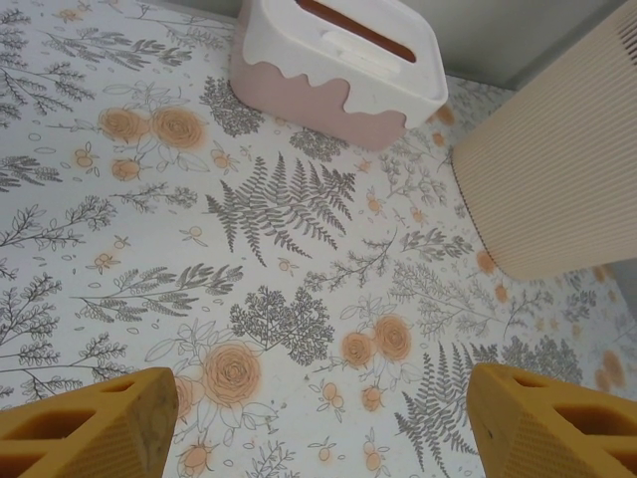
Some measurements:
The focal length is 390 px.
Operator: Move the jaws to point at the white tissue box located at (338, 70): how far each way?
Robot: right: 0.6 in; up: 2.4 in
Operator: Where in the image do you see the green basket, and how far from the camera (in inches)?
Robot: I can't tell, because I don't see any green basket.
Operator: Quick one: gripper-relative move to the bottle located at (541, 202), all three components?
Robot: I can't spot any bottle.
